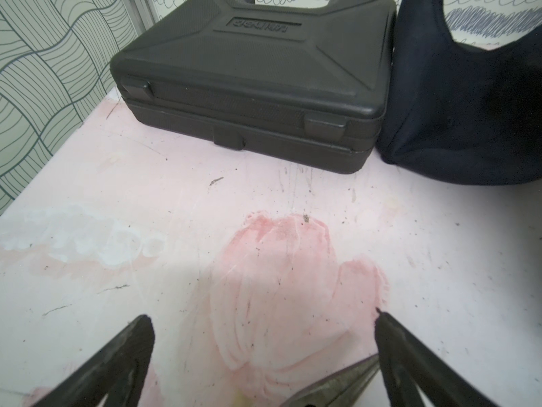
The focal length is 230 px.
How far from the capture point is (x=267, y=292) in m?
0.149

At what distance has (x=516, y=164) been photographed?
0.498ft

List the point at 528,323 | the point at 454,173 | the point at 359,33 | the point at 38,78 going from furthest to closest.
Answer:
the point at 38,78 > the point at 359,33 > the point at 454,173 > the point at 528,323

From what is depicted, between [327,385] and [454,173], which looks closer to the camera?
[327,385]

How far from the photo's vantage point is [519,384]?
122 millimetres

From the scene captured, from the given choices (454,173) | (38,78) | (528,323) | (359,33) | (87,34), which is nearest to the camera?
(528,323)

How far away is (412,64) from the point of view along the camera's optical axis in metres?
0.172

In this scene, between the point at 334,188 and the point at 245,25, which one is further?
the point at 245,25

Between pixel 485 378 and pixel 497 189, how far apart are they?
0.130m

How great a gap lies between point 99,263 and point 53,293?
31 mm

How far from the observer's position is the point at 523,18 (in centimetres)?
30.7

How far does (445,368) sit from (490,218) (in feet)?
0.499

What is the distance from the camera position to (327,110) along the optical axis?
0.496 ft

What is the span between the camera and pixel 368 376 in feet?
0.371

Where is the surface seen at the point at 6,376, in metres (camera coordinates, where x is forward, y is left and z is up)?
(0.129, 0.153, -0.094)

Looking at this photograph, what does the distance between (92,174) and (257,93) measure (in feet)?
0.560

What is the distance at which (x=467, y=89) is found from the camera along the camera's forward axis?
18.6 cm

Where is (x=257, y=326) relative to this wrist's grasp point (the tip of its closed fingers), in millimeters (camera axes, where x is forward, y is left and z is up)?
(42, 5, -20)

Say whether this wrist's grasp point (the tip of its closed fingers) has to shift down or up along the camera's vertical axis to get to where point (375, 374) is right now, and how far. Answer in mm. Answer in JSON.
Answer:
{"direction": "down", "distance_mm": 29}

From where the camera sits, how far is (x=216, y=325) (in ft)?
0.457

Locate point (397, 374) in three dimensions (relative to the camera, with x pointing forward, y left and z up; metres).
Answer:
(0.086, -0.046, -0.058)

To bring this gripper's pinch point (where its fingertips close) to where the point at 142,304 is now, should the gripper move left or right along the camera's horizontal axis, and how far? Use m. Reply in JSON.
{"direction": "left", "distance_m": 0.080}

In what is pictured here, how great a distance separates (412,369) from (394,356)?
0.033 ft

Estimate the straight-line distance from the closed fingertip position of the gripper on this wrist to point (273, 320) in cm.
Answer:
4.7

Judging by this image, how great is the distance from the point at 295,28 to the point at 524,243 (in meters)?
0.231

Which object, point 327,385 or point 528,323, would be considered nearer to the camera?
point 327,385

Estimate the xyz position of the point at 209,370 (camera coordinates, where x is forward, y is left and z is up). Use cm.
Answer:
(12.8, 3.4, -8.7)
